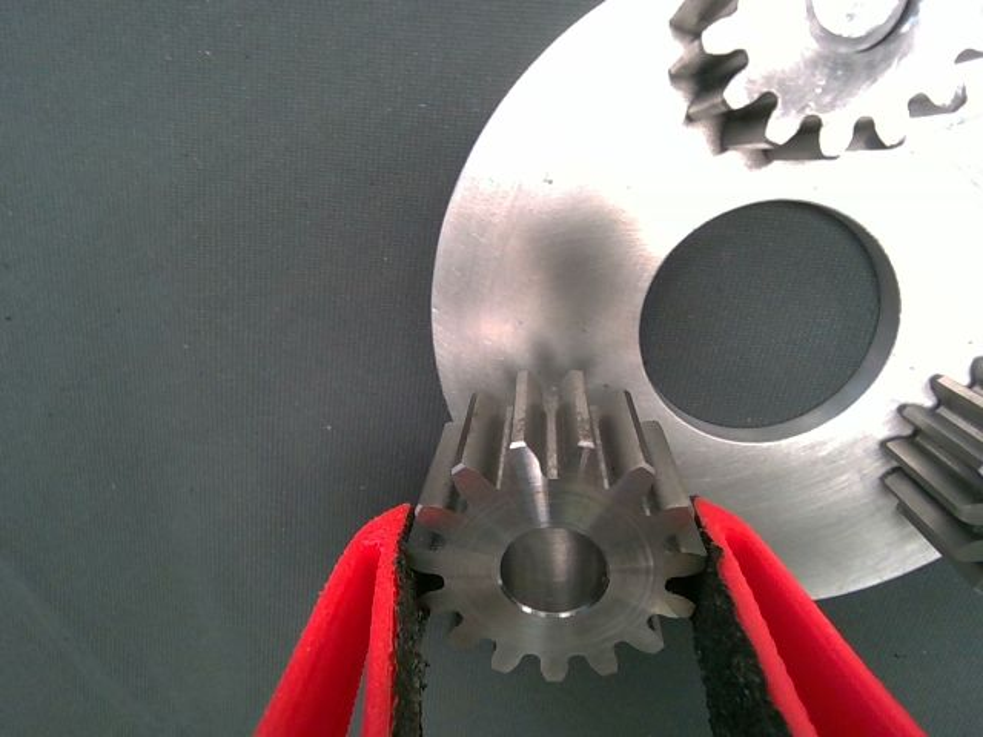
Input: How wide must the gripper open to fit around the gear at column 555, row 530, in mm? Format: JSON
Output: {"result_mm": 38}
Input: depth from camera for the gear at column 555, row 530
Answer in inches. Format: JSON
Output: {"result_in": 3.4}
